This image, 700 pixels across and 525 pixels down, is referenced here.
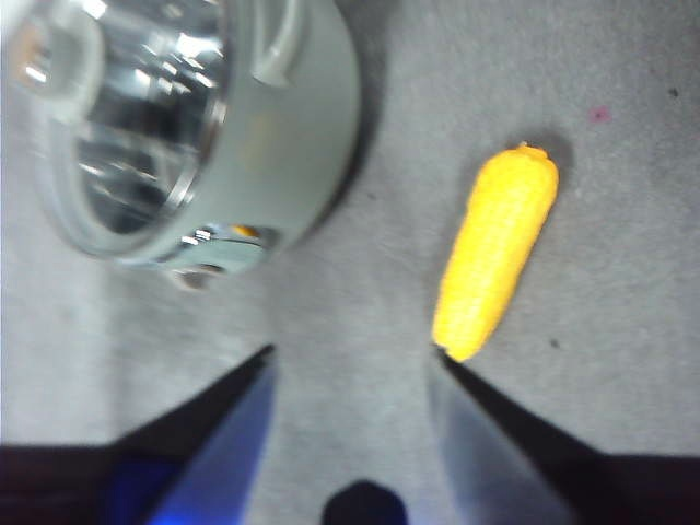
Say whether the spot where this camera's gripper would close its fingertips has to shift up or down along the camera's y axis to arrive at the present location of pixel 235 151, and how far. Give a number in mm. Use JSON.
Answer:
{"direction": "up", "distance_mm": 93}

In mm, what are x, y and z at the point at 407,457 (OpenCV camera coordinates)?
(34, 139, 350)

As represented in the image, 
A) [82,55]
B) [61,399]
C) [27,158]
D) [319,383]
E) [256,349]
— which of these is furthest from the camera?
[27,158]

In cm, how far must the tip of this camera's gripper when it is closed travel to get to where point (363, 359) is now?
25.5

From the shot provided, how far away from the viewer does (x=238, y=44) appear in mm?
265

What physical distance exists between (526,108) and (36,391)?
2.424 feet

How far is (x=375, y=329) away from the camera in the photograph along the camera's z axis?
0.368m

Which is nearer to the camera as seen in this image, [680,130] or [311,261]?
[680,130]

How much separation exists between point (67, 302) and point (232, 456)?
66.9 cm

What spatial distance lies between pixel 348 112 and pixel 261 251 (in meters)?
0.115

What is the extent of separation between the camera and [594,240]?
28.2 cm

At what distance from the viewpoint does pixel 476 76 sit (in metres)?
0.325

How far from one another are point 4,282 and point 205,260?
636mm

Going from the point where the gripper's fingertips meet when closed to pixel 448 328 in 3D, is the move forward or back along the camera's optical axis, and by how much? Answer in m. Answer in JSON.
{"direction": "forward", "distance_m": 0.183}

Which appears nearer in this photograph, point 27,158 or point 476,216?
point 476,216

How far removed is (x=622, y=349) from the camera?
272 millimetres

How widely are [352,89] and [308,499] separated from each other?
0.320 metres

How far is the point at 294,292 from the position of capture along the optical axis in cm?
41.8

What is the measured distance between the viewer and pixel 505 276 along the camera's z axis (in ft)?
0.945

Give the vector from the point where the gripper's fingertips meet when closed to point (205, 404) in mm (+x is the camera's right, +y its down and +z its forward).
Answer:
(-30, -3, -30)

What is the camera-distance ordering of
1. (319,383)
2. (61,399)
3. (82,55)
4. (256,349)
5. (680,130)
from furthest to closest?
(61,399) > (256,349) > (319,383) > (82,55) > (680,130)

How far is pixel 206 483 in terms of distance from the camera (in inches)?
3.19

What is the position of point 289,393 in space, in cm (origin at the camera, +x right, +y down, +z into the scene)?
(-5.9, 11.2, 41.8)

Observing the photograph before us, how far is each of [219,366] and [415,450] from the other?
0.708 feet

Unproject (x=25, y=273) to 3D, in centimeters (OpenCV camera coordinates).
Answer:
(-49.5, 1.9, 73.5)

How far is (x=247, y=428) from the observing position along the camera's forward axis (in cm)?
10.0

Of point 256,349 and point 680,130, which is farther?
point 256,349
